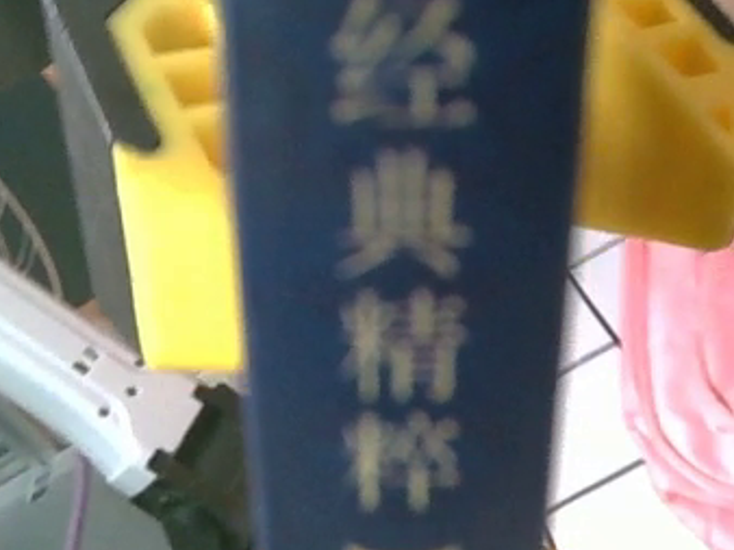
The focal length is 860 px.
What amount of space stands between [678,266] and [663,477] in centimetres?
10.4

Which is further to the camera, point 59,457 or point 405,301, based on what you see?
point 59,457

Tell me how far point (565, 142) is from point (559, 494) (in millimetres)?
506

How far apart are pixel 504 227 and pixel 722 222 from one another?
10.4 cm

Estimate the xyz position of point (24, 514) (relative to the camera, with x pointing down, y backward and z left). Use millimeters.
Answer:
(219, -793, 313)

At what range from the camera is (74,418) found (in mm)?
463

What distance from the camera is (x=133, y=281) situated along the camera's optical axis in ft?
0.38

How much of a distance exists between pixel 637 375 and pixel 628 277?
0.06 metres

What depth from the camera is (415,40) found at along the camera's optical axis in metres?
0.04

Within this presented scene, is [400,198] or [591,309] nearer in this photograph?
[400,198]

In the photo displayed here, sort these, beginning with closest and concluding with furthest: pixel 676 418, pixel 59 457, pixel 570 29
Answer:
pixel 570 29 → pixel 676 418 → pixel 59 457

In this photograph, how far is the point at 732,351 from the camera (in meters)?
0.38

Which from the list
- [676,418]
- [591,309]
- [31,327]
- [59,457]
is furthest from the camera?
[59,457]

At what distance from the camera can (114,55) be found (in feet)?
0.39

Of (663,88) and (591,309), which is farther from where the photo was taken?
(591,309)

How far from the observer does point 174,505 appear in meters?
0.47

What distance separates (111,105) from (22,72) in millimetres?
169

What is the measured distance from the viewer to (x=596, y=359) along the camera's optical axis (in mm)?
583

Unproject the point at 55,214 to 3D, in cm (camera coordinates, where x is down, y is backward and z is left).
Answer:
(-5.2, -73.0, 26.4)

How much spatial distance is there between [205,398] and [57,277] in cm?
33.1

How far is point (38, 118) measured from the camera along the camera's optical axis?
687mm

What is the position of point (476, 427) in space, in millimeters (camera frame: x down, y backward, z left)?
(8, -46, -6)

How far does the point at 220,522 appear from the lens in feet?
1.52
